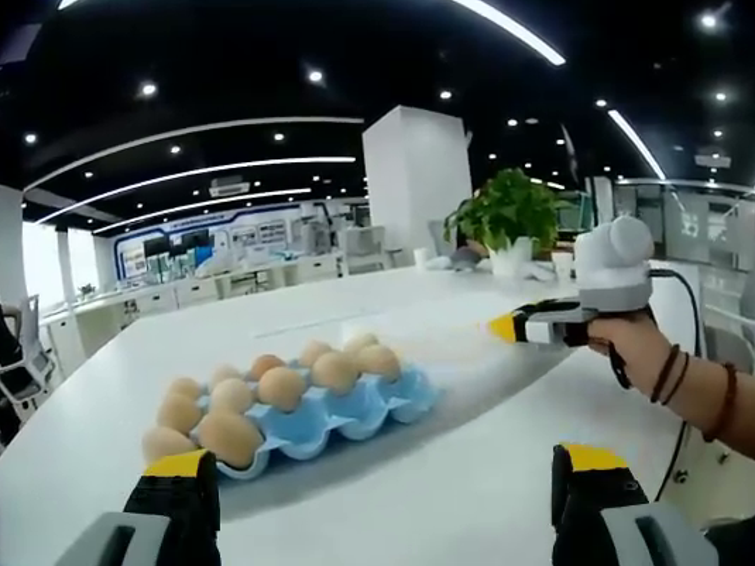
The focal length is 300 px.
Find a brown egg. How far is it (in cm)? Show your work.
Location: (333, 371)
Edges: (316, 362), (356, 380)
Apparent size = √((356 - 316)² + (380 - 362)²) = 44 px
Real size ≈ 3.7 cm
Distance = focal length × real size / apparent size = 300 × 3.7 / 44 = 25.2 cm
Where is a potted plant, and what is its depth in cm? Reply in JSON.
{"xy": [510, 218], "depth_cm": 76.0}
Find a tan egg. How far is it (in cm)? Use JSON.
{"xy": [280, 390], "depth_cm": 22.3}
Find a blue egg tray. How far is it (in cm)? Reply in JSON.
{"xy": [302, 435], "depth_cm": 20.8}
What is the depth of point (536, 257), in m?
0.92
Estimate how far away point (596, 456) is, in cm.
7.5
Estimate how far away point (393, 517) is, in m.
0.15
